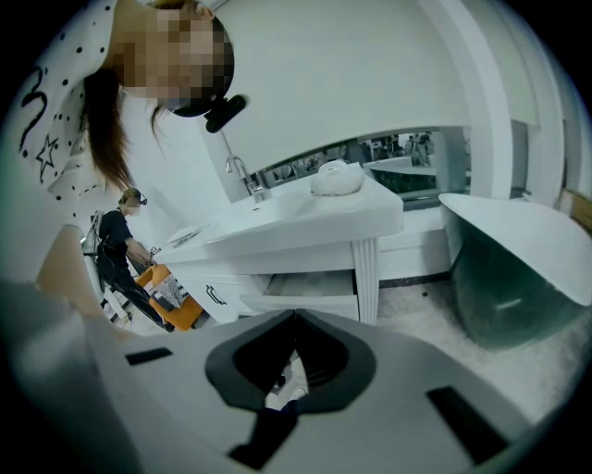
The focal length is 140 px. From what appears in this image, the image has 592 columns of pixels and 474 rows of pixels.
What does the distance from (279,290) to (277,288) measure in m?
0.01

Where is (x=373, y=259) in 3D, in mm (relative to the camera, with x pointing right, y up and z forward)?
(144, -41, 247)

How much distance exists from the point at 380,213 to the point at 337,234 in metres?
0.07

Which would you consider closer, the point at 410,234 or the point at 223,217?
the point at 410,234

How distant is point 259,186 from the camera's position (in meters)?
0.66

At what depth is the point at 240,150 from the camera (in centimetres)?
80.3

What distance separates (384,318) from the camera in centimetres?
72.7

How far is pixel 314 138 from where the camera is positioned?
67.0cm

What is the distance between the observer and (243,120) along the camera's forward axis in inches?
27.07

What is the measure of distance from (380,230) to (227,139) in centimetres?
107.9

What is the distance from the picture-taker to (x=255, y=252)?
0.875 ft

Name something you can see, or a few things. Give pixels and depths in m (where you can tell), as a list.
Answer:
- faucet [243,176]
- open drawer [310,285]: 0.459 m

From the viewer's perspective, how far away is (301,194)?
55.8 cm

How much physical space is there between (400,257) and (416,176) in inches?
36.68

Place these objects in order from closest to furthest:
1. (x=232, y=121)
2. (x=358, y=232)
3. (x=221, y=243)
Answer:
(x=358, y=232), (x=221, y=243), (x=232, y=121)

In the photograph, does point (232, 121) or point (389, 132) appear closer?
point (389, 132)

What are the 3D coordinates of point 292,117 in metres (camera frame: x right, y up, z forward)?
(-0.029, 0.671, 0.629)

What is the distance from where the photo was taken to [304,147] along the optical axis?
0.71m
